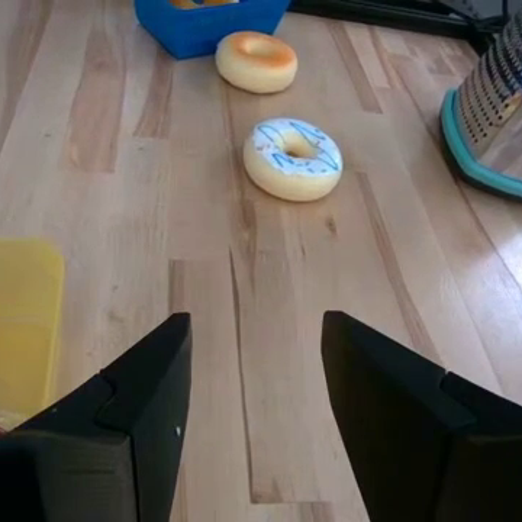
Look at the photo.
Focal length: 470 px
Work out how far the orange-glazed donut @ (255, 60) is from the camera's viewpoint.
It's 0.457 meters away.
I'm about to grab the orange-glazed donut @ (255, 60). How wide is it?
0.080 meters, roughly.
